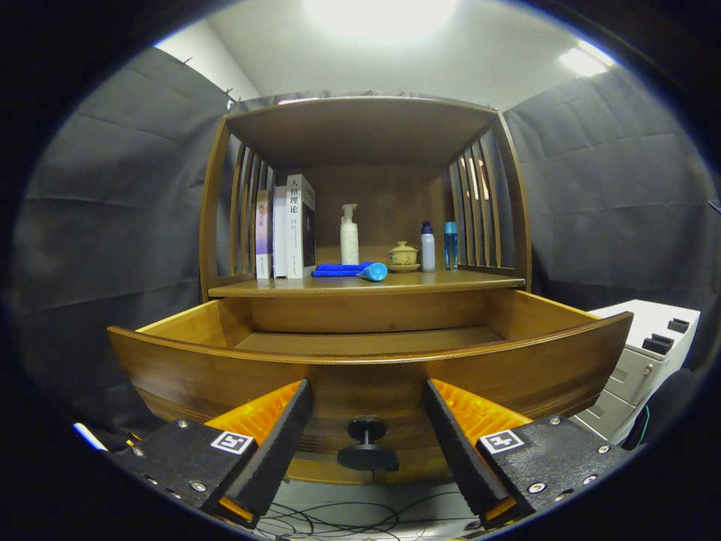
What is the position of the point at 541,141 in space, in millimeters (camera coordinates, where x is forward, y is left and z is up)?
(904, -1011, 858)

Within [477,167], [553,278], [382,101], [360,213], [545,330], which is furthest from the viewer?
[553,278]

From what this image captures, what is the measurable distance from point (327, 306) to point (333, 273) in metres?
0.11

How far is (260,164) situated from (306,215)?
20.7 cm

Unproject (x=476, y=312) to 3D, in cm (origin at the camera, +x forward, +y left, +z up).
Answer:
(45.5, -23.6, -9.7)

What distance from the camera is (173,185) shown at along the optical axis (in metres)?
0.77

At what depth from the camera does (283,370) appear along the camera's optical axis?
14.6 cm

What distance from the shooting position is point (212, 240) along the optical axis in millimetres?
370

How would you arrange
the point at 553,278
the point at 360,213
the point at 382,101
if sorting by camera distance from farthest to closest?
the point at 553,278 → the point at 360,213 → the point at 382,101

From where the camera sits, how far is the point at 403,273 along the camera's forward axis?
21.97 inches

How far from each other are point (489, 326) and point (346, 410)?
15.47 inches

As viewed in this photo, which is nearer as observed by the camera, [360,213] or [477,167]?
[477,167]

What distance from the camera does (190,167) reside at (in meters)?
0.84

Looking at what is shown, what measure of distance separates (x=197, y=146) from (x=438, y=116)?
1125 millimetres

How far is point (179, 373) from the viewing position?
0.15 m

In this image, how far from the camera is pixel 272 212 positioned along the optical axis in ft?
1.81

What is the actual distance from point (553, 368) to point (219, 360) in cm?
26.5

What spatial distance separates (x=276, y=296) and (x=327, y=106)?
1.310 feet

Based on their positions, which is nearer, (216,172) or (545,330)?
(545,330)

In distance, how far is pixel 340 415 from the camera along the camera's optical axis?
14.5 centimetres

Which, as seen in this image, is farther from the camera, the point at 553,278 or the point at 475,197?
the point at 553,278

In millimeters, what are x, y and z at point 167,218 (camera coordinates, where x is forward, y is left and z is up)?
(756, 795, 256)

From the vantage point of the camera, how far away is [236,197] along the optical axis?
445 millimetres
